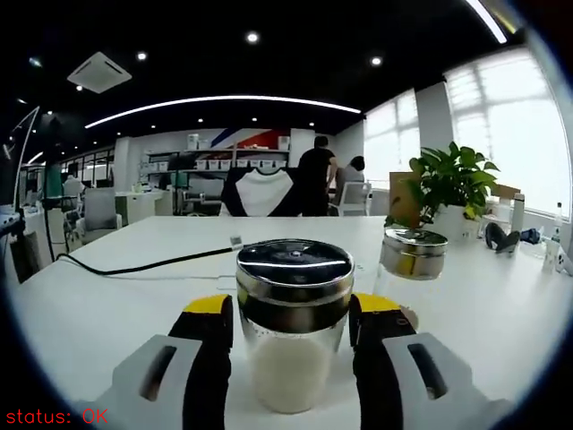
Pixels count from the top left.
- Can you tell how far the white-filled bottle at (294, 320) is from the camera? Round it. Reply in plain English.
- Roughly 6 centimeters from the viewpoint.
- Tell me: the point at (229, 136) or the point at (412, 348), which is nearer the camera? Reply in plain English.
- The point at (412, 348) is in front.
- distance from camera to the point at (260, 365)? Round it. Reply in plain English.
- About 7 centimeters from the camera.
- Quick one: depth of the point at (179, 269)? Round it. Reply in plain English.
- Looks like 29 centimeters.
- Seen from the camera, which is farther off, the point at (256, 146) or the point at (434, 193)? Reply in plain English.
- The point at (256, 146), it's more distant.
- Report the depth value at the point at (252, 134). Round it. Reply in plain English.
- About 476 centimeters from the camera.
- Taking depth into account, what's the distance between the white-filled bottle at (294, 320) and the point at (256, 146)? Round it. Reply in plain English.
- Roughly 504 centimeters.
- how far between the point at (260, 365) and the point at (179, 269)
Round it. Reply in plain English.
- I get 29 centimeters.
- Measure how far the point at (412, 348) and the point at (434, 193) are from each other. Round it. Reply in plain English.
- Around 69 centimeters.
